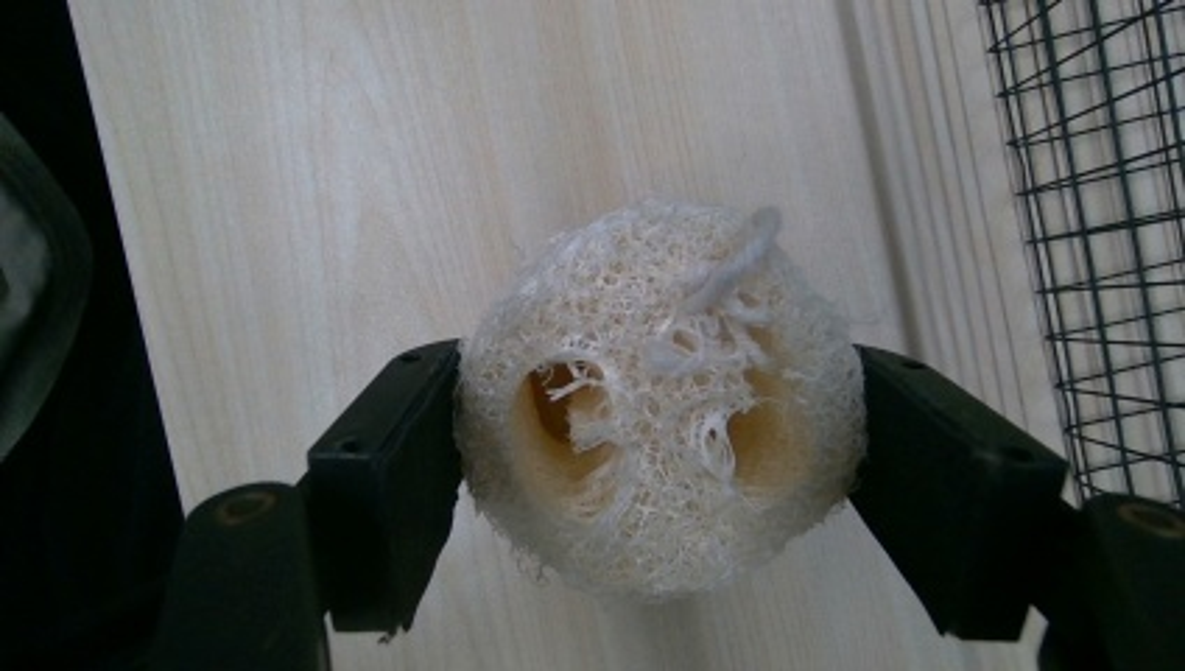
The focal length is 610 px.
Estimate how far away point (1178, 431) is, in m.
0.166
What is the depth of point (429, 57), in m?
0.164
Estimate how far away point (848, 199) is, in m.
0.165
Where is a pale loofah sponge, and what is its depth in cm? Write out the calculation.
Position in the image: (660, 415)
Edge pixels: (477, 497), (830, 309)
Apparent size = √((830 - 477)² + (497 - 309)²) = 400 px
Real size ≈ 5.7 cm
Depth = focal length · real size / apparent size = 610 · 5.7 / 400 = 8.7 cm
